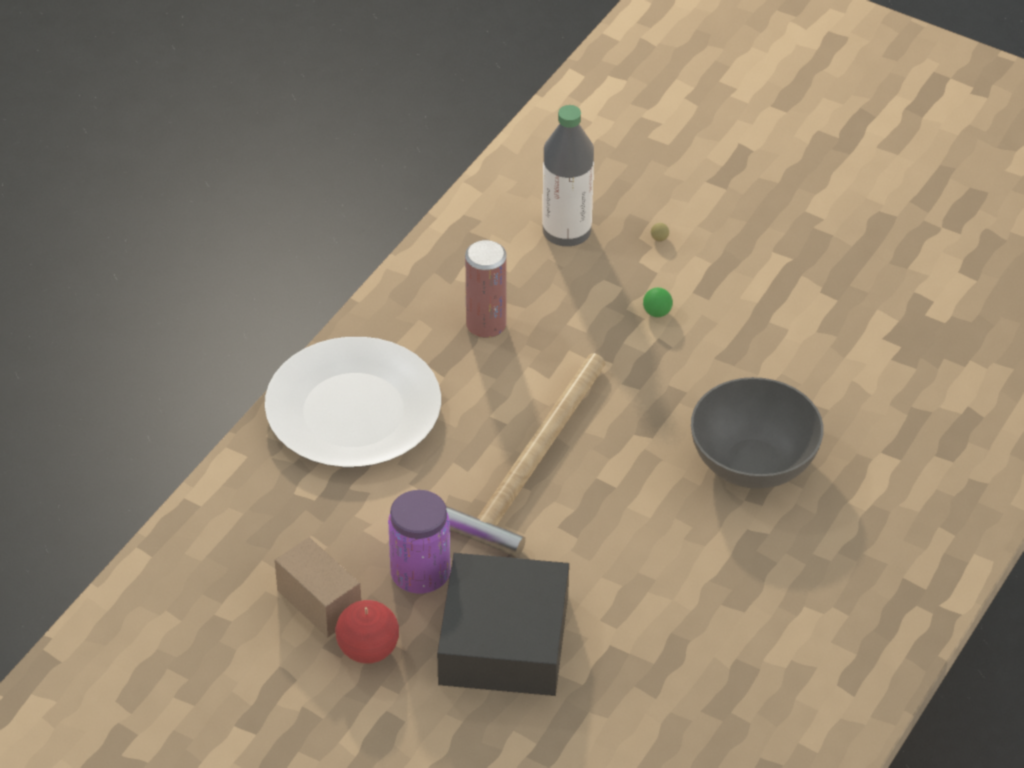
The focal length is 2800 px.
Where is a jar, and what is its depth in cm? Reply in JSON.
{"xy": [419, 541], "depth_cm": 329.5}
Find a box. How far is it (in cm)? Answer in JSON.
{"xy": [316, 584], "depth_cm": 330.2}
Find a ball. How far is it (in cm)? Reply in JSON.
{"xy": [657, 302], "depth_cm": 365.7}
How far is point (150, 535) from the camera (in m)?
3.43
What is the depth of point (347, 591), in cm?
329.5
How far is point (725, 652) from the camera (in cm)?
331.1
